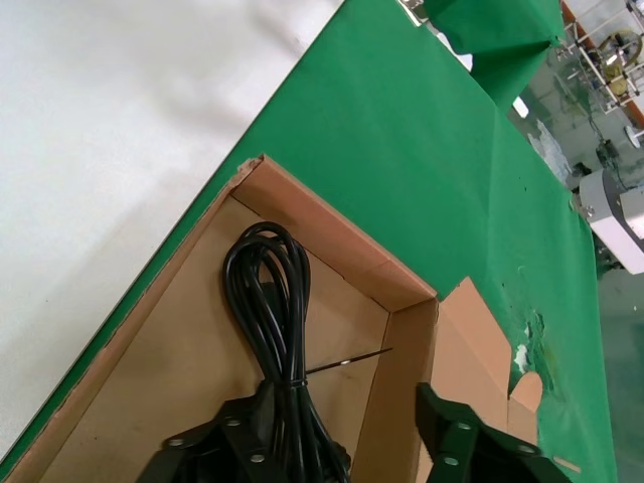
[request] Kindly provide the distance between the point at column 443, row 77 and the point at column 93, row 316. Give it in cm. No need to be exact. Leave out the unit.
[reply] 56
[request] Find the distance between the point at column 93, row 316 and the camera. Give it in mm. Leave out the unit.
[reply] 205
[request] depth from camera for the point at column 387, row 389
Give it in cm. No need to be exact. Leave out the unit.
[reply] 30
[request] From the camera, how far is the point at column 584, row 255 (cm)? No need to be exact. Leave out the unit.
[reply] 67
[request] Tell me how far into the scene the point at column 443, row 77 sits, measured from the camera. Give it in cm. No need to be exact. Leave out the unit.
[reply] 59
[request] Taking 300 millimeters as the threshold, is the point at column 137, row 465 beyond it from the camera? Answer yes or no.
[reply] No
